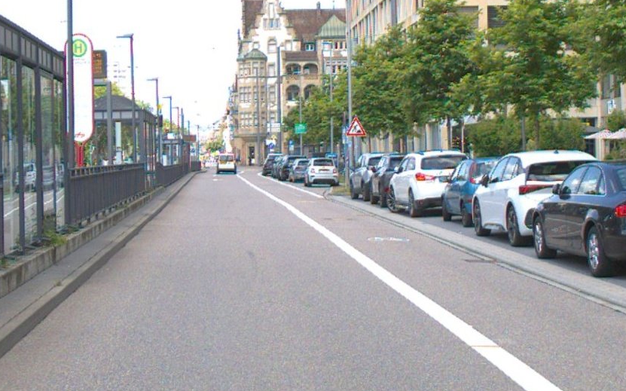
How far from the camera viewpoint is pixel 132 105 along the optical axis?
3764 cm

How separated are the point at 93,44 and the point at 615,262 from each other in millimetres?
11475

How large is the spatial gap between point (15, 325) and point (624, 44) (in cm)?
1538

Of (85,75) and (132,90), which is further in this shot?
(132,90)

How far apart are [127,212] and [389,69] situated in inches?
972

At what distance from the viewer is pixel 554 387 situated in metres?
8.49

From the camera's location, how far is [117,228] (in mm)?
23770

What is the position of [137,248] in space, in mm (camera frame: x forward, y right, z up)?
(20522, -2979, -852)

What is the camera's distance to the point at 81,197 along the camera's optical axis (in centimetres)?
1985

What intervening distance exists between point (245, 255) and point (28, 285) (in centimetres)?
624

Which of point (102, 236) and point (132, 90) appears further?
point (132, 90)

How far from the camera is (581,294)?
572 inches

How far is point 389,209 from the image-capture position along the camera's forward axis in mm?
35598

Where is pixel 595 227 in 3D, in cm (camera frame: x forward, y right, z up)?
(1603, 365, -40)

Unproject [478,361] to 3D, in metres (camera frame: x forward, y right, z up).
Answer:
(9.41, 1.26, -1.21)

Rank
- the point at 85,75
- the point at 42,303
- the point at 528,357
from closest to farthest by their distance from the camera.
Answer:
the point at 528,357
the point at 42,303
the point at 85,75

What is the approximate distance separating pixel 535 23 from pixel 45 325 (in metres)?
27.0

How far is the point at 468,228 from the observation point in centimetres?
2566

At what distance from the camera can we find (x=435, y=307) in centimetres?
1288

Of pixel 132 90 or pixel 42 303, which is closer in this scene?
pixel 42 303

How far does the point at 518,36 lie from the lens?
3545 cm

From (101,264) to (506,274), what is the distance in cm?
557

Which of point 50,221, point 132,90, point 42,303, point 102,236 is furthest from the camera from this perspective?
point 132,90
